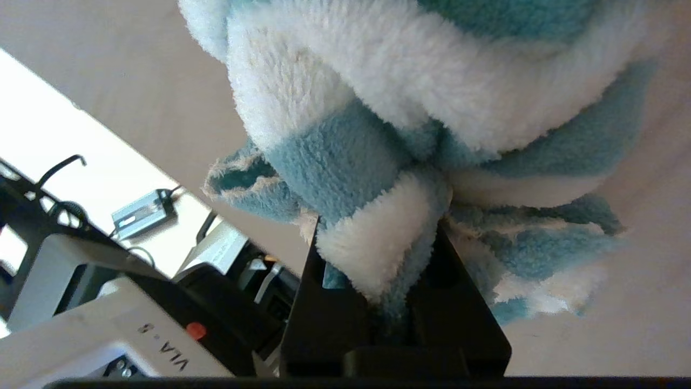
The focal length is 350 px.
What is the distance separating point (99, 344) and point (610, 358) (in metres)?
0.382

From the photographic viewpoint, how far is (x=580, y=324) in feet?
0.632

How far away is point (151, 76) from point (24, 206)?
306 millimetres

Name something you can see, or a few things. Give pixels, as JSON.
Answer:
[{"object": "cloth", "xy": [411, 108]}]

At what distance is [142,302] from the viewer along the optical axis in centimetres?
36.1

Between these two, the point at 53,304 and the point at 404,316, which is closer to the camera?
the point at 404,316

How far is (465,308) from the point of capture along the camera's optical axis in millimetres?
77

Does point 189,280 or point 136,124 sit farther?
point 189,280

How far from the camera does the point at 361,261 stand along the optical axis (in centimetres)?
8.0

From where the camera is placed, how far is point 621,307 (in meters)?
0.182

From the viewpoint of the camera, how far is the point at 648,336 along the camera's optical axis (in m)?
0.186

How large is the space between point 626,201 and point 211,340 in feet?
1.254

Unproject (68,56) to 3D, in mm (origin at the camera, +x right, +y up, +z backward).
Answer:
(-209, 105, -259)

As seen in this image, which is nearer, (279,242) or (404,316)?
(404,316)

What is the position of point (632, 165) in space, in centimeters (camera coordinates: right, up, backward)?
(14.0, 1.5, -16.8)

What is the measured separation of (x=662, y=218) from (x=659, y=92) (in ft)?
0.198

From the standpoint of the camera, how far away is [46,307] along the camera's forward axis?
1.294 ft

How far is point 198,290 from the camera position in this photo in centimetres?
43.8
